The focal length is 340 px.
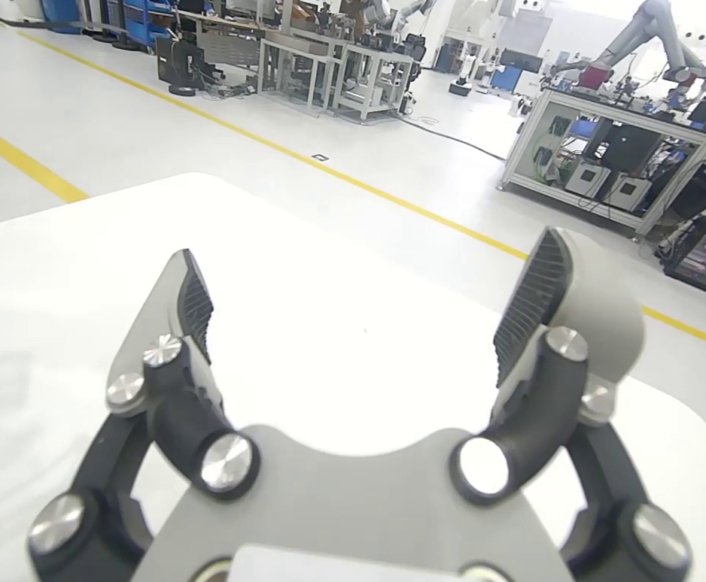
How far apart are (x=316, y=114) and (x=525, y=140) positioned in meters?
2.283

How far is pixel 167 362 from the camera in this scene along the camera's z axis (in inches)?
3.26

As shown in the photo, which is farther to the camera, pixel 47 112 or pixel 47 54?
pixel 47 54

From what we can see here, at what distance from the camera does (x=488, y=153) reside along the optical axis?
3968mm

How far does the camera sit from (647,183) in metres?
2.577

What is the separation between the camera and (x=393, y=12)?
3.387m

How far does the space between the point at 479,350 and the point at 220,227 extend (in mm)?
468

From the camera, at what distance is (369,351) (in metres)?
0.464

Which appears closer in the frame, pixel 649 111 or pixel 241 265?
pixel 241 265

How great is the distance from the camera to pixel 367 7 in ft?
10.349

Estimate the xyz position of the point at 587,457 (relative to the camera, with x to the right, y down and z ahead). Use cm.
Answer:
(4.9, 3.4, 7.8)

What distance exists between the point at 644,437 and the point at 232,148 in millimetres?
2736

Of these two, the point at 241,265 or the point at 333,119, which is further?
the point at 333,119

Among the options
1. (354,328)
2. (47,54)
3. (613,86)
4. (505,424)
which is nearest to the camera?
(505,424)

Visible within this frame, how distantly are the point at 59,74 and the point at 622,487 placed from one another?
4438 mm

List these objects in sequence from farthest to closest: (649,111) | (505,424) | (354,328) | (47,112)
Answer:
(649,111)
(47,112)
(354,328)
(505,424)

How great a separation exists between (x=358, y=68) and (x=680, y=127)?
3.197 metres

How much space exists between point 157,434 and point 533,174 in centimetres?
352.3

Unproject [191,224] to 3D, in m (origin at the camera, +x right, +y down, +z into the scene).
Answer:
(-0.280, -0.119, 0.571)

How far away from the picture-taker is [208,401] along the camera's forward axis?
0.256 ft

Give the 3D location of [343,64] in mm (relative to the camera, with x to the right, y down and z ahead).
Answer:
(-115, -2693, 3528)

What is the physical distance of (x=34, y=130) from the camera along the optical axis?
1.993 meters

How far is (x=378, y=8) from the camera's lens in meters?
3.122
